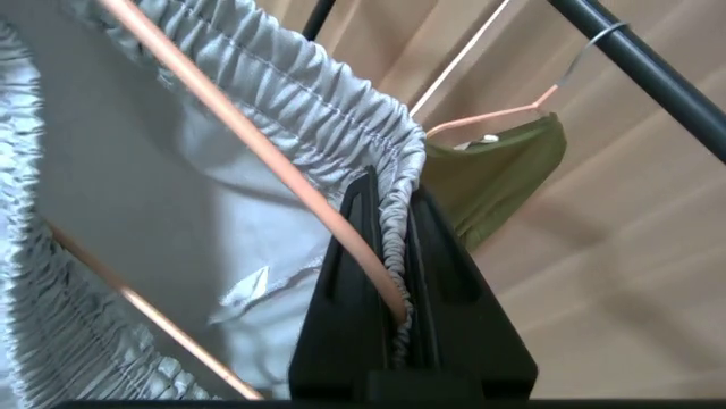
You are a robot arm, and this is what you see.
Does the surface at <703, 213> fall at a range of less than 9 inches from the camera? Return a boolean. False
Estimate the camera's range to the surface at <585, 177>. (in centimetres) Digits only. 58.9
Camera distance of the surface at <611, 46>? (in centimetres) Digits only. 26.9
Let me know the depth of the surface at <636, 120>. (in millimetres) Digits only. 514
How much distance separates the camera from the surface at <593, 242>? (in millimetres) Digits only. 630
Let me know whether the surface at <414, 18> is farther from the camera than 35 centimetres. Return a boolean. True
